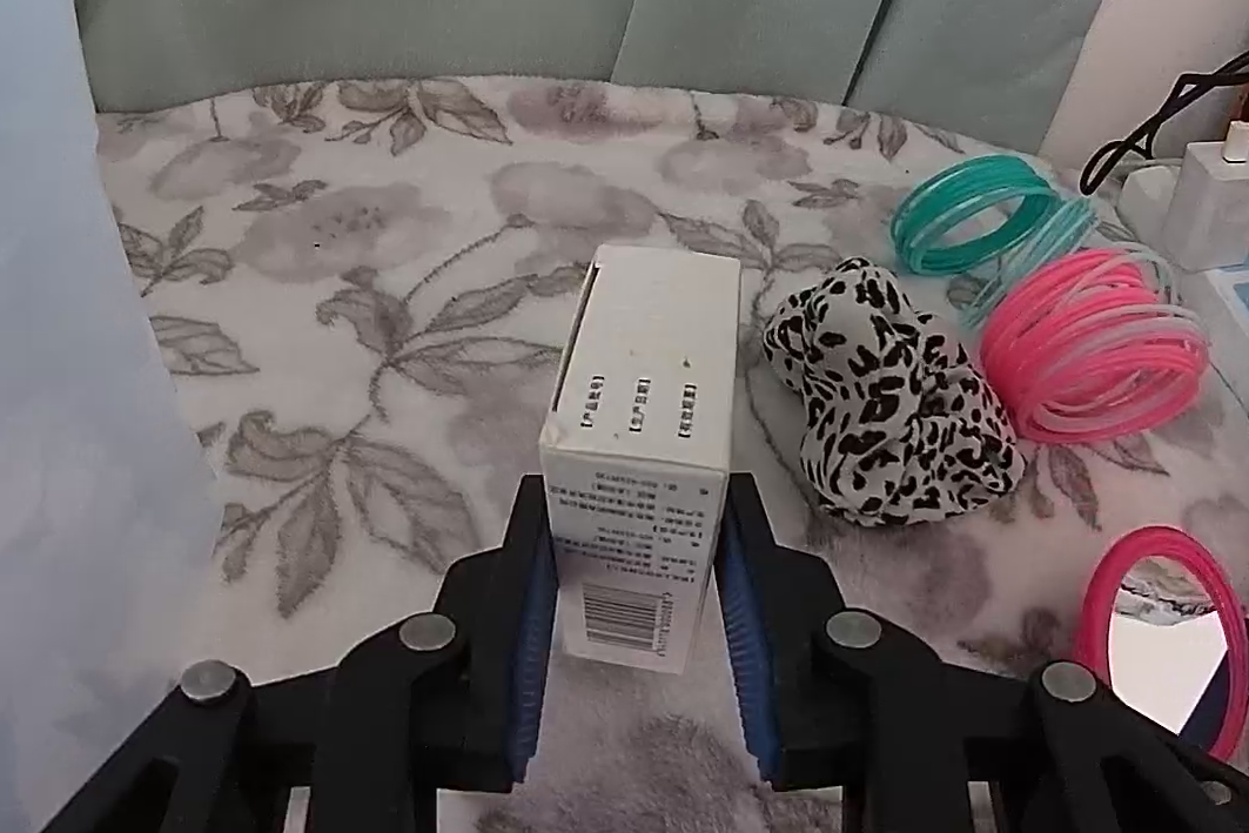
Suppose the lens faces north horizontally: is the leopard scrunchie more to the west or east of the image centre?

east

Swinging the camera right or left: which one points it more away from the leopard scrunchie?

left

